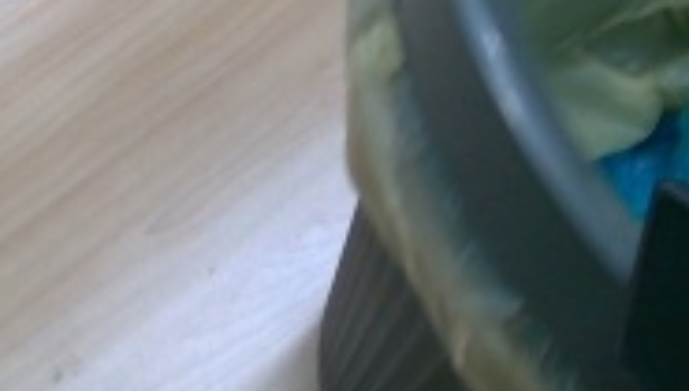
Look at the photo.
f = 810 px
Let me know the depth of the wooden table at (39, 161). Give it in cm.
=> 41.5
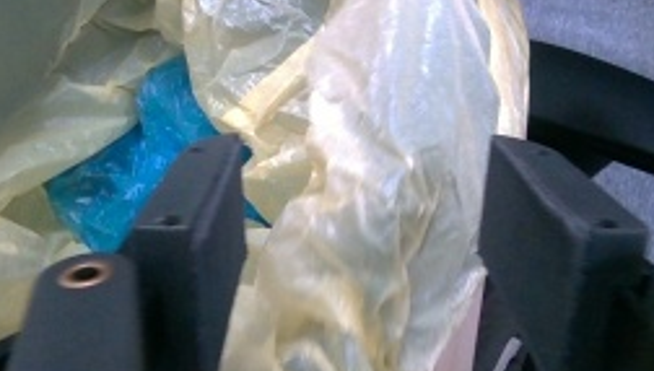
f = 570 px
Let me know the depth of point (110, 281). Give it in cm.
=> 7.3
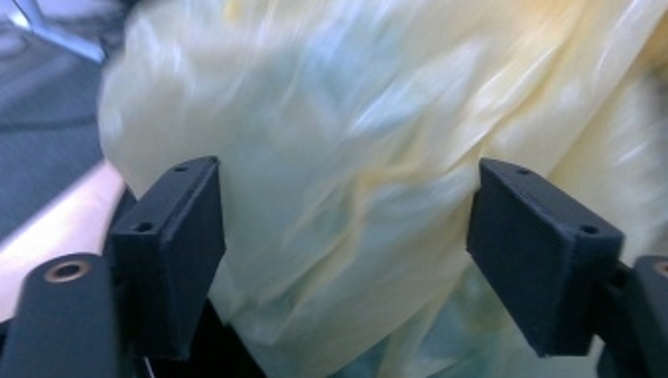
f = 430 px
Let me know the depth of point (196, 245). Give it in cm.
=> 9.0
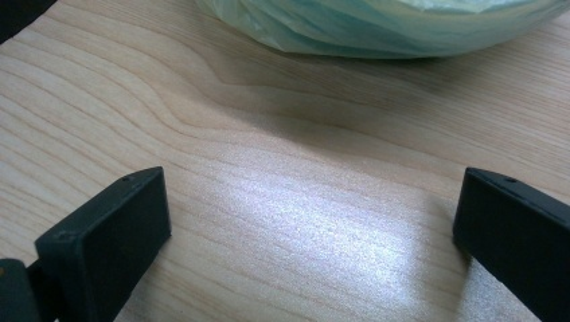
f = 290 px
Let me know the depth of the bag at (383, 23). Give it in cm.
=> 8.2
